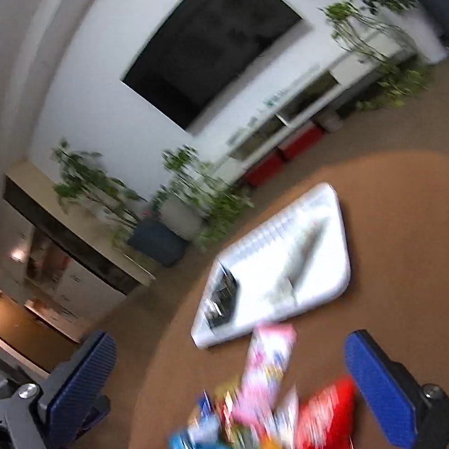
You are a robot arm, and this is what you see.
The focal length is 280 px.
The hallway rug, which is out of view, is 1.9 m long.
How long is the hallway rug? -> The hallway rug is 1.9 m long.
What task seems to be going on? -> Sorting packets into a tray
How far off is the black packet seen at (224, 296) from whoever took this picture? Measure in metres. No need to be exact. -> Estimated at 0.45 meters.
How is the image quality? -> Blurry and tilted
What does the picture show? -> A tilted view of a living room, with a white tray and a pile of colourful packets on a brown table in front of a gripper.
